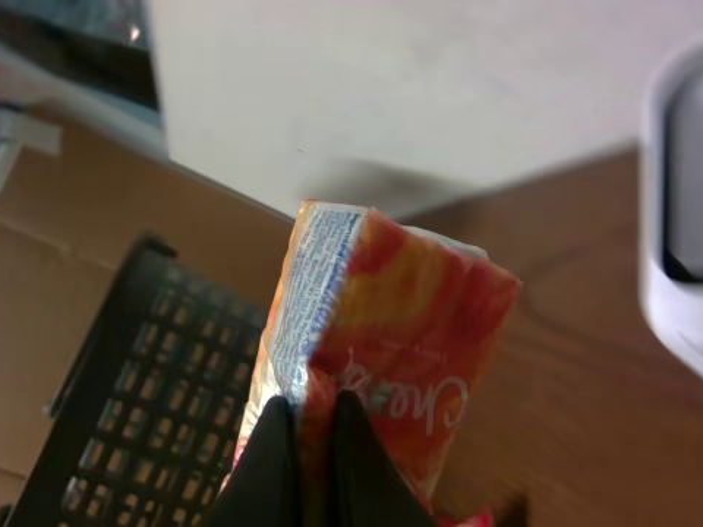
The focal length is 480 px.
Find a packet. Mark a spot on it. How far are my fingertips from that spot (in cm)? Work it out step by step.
Where the fingertips would meet: at (303, 435), depth: about 9.5 cm
Packet: at (391, 302), depth: about 9.2 cm
Ahead = object depth - fingertip depth = 9.2 - 9.5 = -0.3 cm
Right of the fingertips: about 1.7 cm
Down from the fingertips: about -2.7 cm
Total distance = sqrt(ahead^2 + right^2 + down^2) = sqrt((-0.3)^2 + 1.7^2 + (-2.7)^2) = 3.2 cm
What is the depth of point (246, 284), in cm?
89.6
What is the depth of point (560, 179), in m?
0.362
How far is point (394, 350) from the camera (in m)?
0.094
